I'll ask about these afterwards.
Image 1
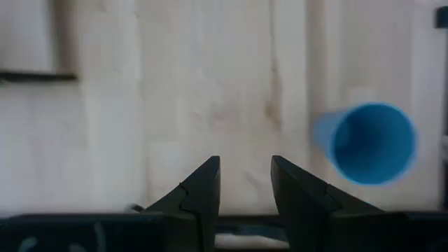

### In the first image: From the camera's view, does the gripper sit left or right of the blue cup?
Left.

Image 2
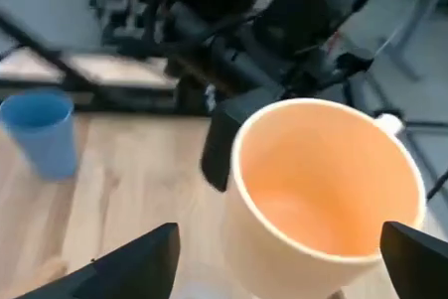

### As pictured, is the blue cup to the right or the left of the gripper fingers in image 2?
Left.

